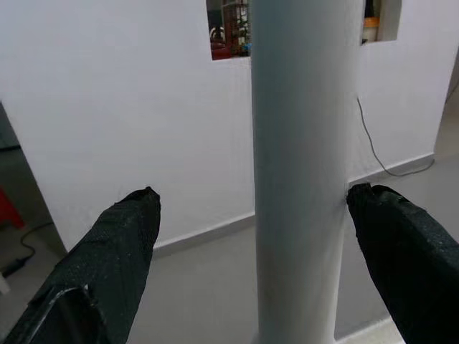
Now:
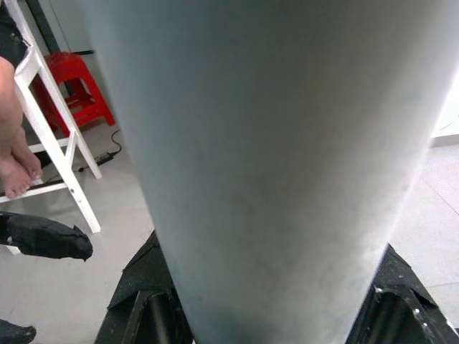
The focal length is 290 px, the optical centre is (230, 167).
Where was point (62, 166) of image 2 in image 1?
out of view
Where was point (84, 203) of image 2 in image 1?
out of view
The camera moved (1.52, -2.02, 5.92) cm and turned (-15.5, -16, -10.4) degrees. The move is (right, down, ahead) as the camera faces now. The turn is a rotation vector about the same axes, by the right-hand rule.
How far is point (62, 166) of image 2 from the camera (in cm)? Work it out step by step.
Match in image 1: out of view, so can't triangulate
Estimated depth ≈ 93.5 cm
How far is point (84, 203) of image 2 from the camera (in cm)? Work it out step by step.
Match in image 1: out of view, so can't triangulate
Estimated depth ≈ 101.4 cm
